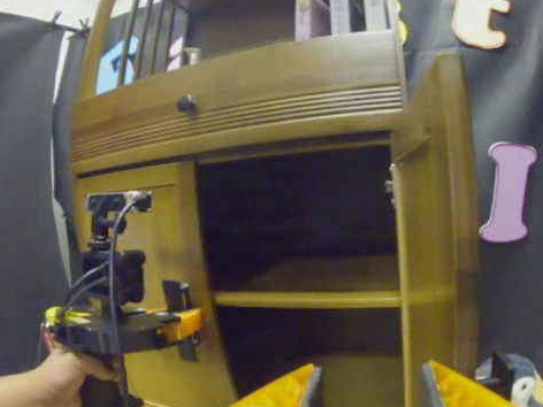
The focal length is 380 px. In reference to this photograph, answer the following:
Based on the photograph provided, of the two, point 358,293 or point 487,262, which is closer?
point 358,293

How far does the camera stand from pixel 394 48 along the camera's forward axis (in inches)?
15.46

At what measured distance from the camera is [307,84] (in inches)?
16.96

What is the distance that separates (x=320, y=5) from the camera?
0.70 metres

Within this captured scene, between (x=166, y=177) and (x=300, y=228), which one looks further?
(x=300, y=228)

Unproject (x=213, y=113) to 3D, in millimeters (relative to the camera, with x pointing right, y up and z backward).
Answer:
(-82, 135, -477)

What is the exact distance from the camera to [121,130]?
1.765ft

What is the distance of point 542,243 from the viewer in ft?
2.56

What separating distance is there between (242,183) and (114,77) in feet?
2.21

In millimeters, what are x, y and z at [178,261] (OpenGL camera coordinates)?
(-136, -90, -513)

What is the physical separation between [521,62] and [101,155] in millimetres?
1024

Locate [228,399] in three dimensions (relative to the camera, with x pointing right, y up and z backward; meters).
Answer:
(-0.090, -0.351, -0.518)

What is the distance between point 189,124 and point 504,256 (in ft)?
2.80

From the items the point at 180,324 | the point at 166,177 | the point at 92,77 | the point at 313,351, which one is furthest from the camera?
the point at 313,351

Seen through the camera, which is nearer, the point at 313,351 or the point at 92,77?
the point at 92,77

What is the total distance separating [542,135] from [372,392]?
84.1cm

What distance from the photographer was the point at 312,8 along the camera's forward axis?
0.68m

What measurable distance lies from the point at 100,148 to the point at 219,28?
0.58 meters

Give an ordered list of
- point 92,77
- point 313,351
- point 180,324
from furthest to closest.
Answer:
point 313,351 → point 92,77 → point 180,324

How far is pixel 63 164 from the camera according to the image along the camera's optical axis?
1168 mm

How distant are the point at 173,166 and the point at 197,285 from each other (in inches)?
7.46

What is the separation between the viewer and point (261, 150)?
0.46 metres

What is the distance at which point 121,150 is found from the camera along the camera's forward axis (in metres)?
0.54
